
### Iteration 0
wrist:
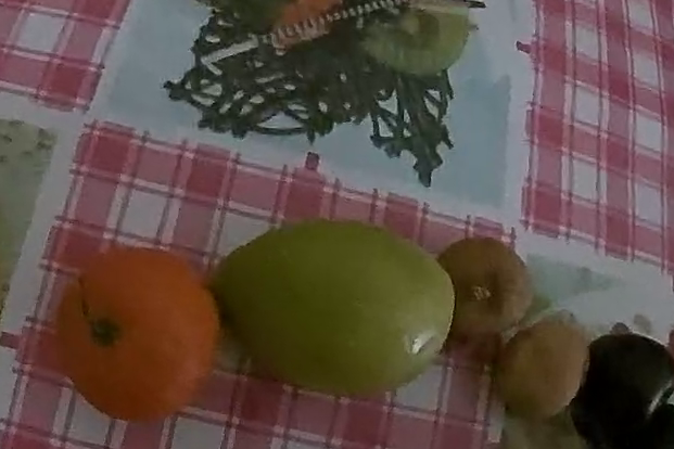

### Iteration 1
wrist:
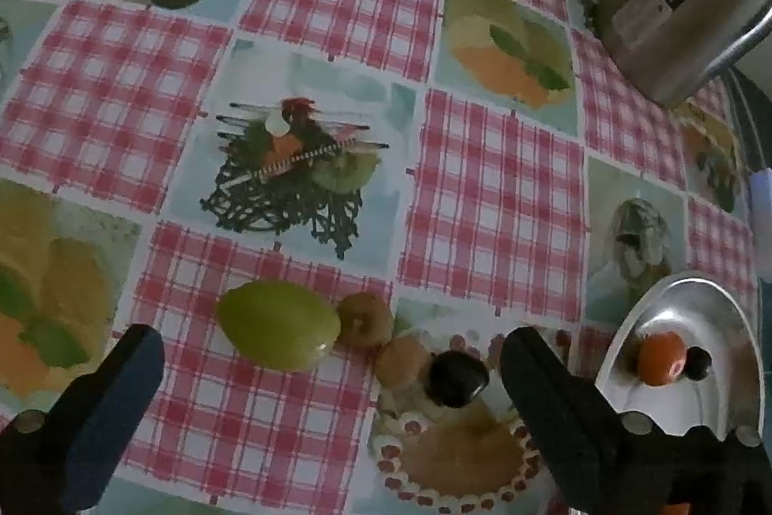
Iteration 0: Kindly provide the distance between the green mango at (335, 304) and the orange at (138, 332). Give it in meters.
approx. 0.04 metres
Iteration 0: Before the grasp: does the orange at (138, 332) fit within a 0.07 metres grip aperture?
yes
